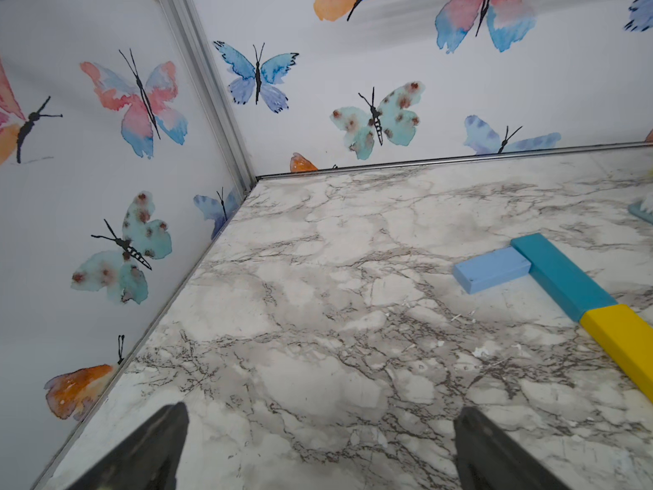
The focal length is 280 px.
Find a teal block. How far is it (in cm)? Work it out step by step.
Pixel: (564, 280)
Opposite edges: (547, 291), (572, 262)
Span in pixels = √((572 - 547)² + (291 - 262)²) = 38 px
True span ≈ 3.4 cm
Distance from the camera = focal length · true span / span in pixels = 280 · 3.4 / 38 = 25.1 cm
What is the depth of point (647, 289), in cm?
24.0
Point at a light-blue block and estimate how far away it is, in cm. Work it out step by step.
Pixel: (500, 266)
Opposite edges: (458, 280), (525, 257)
Span in pixels = √((525 - 458)² + (280 - 257)²) = 71 px
True span ≈ 6.5 cm
Distance from the camera = focal length · true span / span in pixels = 280 · 6.5 / 71 = 25.6 cm
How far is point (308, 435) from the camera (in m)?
0.217
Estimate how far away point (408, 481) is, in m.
0.185
